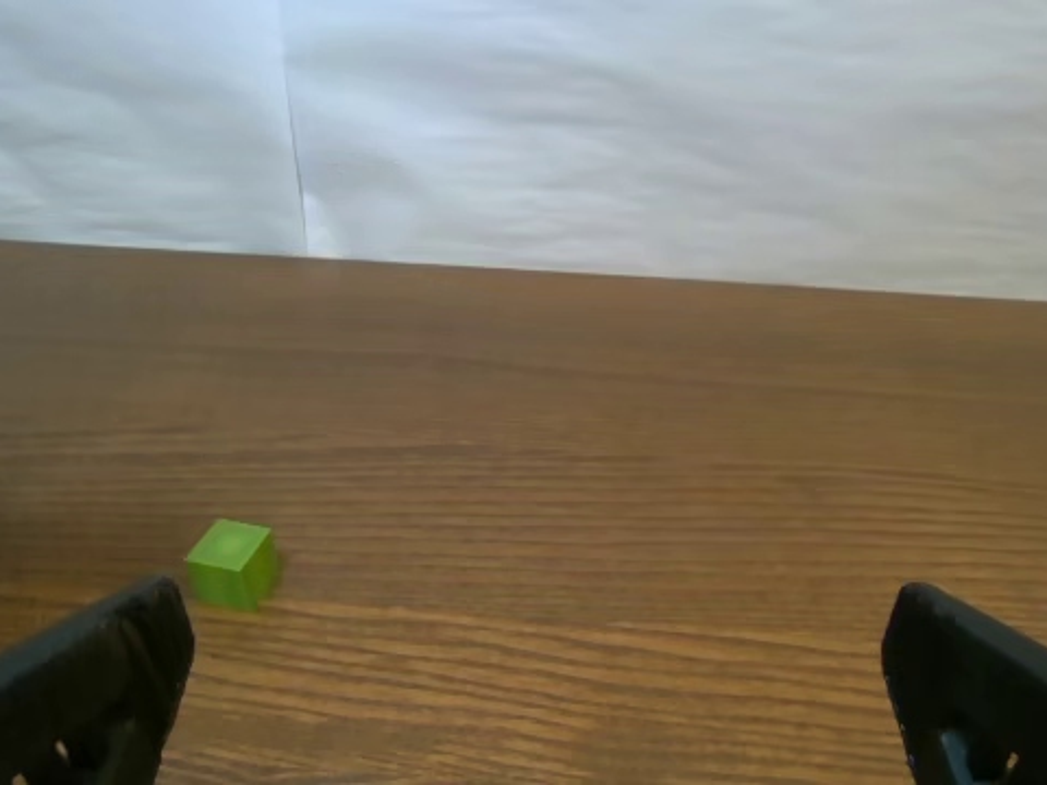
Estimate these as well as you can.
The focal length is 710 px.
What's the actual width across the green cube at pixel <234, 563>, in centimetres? 3.7
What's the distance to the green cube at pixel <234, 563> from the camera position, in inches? 11.7
